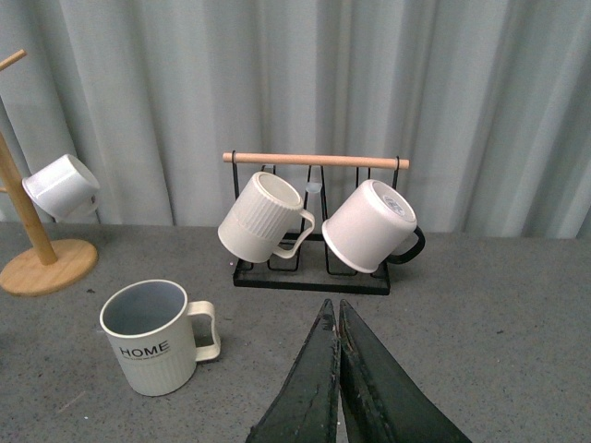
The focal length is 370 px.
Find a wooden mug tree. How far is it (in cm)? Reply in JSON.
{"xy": [52, 265], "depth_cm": 56.6}
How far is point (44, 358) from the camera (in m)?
0.429
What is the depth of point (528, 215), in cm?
66.2
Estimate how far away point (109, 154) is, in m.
0.605
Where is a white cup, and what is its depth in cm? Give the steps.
Position in the image: (144, 318)
Opposite edges: (140, 281), (188, 381)
Span in pixels = sqrt((188 - 140)^2 + (381 - 281)^2) = 111 px
Actual span: about 11.9 cm
Distance = focal length * actual span / span in pixels = 370 * 11.9 / 111 = 39.7 cm
